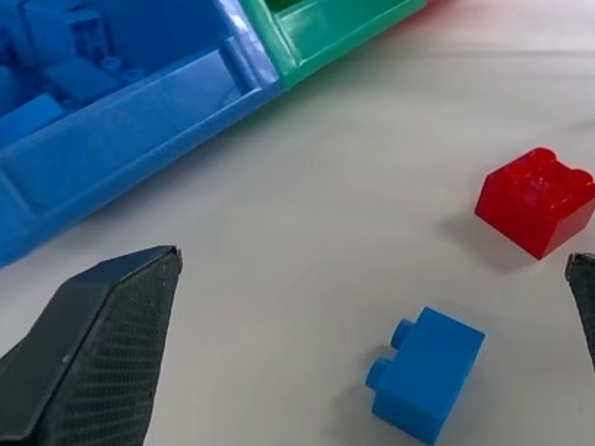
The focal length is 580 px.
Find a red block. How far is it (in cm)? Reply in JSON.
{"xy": [537, 201], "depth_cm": 21.6}
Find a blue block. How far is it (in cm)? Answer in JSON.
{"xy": [417, 385], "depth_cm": 16.0}
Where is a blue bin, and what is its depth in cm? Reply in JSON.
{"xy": [63, 41], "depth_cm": 26.3}
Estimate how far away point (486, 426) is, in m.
0.167
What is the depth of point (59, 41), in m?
0.264
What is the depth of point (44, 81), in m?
0.259
